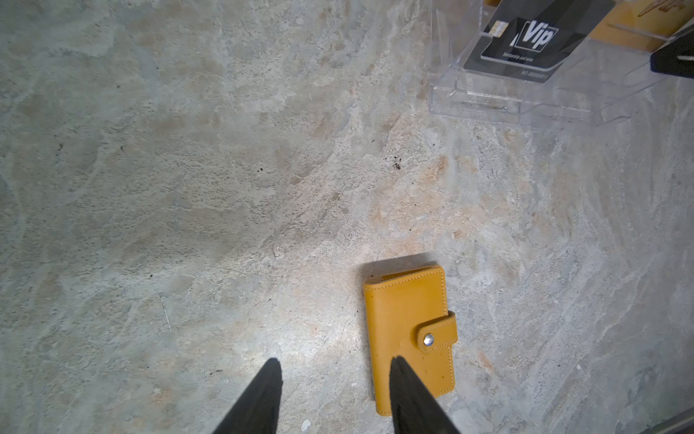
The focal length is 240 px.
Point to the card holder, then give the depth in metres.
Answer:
(409, 338), 0.197 metres

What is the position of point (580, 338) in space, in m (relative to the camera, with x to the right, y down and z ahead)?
(0.266, 0.112, 0.264)

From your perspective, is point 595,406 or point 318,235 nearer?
point 318,235

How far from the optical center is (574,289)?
0.849 feet

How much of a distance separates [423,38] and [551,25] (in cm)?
8.7

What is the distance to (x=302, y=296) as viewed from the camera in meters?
0.189

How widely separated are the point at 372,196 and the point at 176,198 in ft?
0.470

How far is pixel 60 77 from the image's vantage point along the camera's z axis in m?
0.150

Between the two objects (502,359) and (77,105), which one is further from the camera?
(502,359)

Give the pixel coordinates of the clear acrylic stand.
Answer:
[488, 105]

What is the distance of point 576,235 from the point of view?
0.843ft

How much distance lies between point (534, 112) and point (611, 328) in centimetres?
24.6

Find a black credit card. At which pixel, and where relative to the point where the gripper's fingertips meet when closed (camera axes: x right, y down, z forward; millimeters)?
(525, 42), offset (141, -181, 86)

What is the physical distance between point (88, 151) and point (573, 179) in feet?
1.367

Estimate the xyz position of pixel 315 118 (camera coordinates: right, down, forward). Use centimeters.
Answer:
(-1.7, -7.9, 18.7)

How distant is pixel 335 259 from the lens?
0.194m

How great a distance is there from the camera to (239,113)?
174 millimetres

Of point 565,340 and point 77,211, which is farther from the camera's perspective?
point 565,340

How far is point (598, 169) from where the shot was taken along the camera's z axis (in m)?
0.261

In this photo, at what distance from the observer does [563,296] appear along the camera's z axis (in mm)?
255
